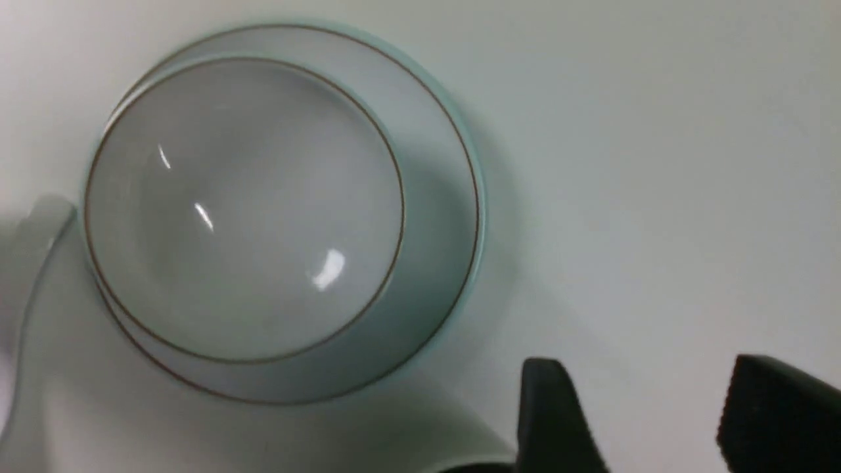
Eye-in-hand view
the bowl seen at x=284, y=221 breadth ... 168 mm
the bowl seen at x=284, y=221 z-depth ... 276 mm
